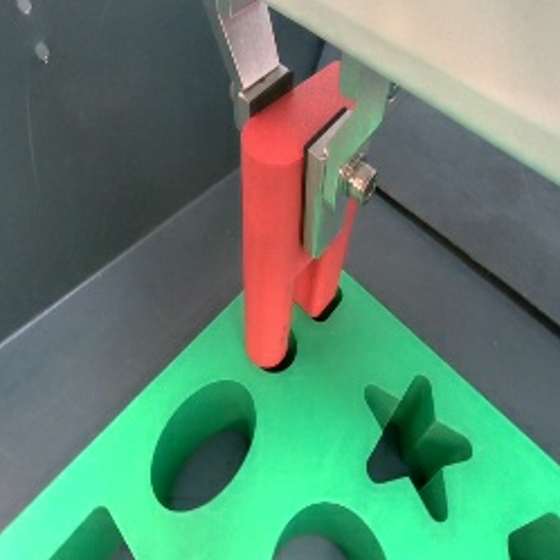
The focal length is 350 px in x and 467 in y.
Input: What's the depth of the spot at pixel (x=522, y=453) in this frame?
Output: around 18.0 centimeters
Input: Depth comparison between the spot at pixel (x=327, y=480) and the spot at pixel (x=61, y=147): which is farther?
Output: the spot at pixel (x=61, y=147)
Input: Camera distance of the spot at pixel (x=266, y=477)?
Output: around 16.3 centimeters
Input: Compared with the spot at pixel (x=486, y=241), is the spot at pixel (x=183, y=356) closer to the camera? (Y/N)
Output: Y
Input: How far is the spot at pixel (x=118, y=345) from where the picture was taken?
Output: around 24.5 centimeters
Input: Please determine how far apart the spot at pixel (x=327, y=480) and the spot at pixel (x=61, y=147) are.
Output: around 22.8 centimeters
